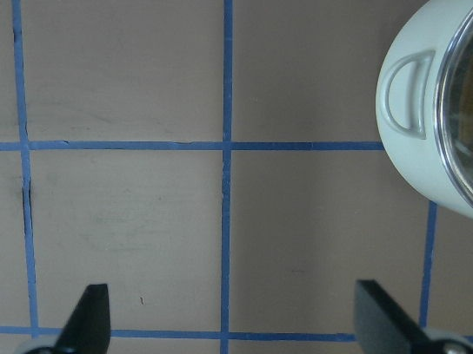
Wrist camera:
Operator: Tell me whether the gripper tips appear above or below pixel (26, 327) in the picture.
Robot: Above
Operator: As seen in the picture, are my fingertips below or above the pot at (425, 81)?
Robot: Below
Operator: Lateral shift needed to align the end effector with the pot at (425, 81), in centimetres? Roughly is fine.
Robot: Right 17 centimetres
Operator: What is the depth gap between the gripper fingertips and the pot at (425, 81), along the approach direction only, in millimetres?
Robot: 177 millimetres
